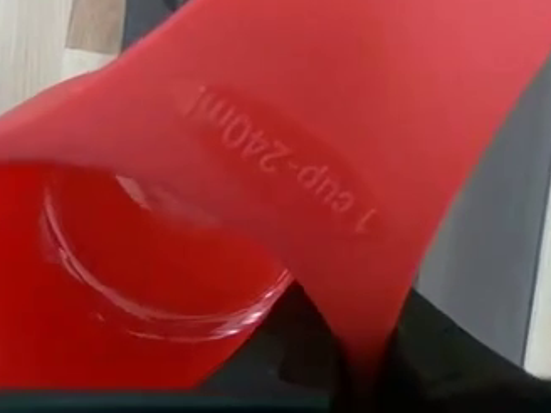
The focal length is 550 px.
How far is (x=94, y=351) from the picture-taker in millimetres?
127

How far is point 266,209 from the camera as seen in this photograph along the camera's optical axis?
0.080 metres

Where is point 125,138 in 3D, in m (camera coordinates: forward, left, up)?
(0.078, 0.021, 0.010)

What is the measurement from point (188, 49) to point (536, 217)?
0.211 m

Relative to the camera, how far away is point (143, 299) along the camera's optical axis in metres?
0.136

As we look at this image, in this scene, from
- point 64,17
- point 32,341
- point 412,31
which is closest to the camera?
point 412,31

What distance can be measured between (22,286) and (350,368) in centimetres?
8.1

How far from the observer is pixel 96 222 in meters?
0.134

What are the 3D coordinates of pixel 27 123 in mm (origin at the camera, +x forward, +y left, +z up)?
(78, 36, 12)

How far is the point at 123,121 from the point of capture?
0.077 meters

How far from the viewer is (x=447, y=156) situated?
0.080 meters

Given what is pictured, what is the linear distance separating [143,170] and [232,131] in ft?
0.046

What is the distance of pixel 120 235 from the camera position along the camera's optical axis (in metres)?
0.136

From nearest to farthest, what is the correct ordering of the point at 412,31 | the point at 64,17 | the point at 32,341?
the point at 412,31 → the point at 32,341 → the point at 64,17

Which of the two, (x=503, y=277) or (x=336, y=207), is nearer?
(x=336, y=207)

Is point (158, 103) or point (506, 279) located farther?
point (506, 279)

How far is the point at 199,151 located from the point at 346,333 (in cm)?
3.4

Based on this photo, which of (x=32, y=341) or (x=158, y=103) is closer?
(x=158, y=103)

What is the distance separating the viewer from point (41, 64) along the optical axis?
8.93 inches

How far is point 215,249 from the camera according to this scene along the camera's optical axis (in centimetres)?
13.9

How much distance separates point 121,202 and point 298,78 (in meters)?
0.074

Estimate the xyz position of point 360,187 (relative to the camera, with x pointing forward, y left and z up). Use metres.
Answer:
(0.080, -0.012, 0.003)

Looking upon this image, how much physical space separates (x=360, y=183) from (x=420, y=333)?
22mm
